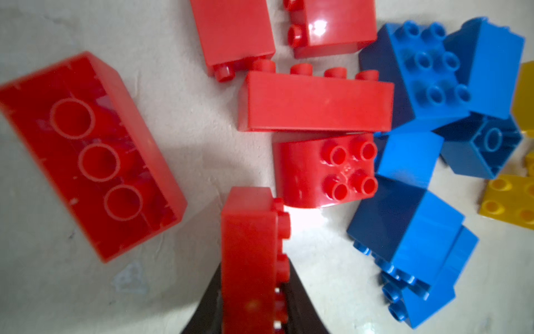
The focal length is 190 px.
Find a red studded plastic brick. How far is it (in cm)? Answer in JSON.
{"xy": [254, 223], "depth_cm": 6.3}
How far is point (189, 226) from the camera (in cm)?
9.9
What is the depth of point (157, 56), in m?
0.088
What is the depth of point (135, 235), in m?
0.075
